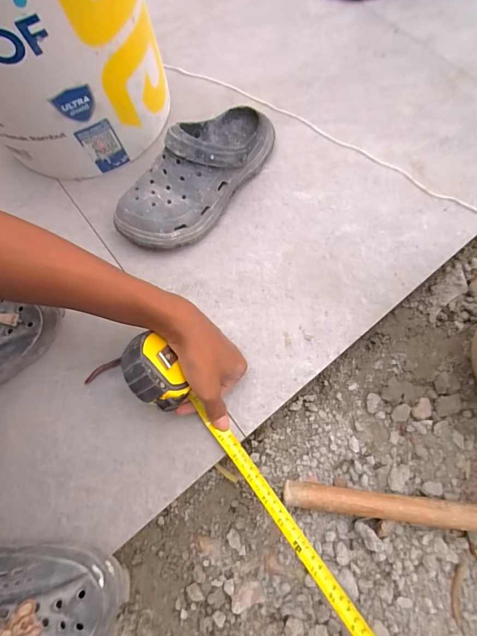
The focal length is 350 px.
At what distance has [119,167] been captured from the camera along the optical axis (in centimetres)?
48.9

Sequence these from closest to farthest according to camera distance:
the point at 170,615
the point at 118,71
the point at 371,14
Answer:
the point at 118,71 < the point at 170,615 < the point at 371,14

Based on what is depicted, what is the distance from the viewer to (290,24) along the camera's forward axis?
0.54 meters

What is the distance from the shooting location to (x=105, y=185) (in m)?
0.49

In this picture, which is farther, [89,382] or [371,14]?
[371,14]

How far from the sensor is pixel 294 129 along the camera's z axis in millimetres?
490

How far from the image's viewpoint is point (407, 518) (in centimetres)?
38.6

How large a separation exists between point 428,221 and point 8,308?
526mm

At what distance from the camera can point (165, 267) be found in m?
0.46

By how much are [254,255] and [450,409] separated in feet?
1.00

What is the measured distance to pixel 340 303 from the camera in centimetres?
42.5

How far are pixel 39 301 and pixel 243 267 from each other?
23.3cm

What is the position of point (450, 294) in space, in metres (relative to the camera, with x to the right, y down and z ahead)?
(0.290, -0.034, 0.466)

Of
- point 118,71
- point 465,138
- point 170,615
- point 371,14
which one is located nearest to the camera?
point 118,71

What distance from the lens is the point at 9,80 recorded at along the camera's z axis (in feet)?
1.09

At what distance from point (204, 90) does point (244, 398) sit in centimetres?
45.5

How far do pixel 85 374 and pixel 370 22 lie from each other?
0.69 meters

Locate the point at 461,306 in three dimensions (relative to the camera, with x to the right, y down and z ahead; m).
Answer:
(0.300, -0.018, 0.459)

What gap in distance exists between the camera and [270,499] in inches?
15.02

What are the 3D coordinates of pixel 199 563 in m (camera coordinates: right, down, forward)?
(-0.042, 0.265, 0.419)

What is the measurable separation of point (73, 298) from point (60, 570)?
0.820ft
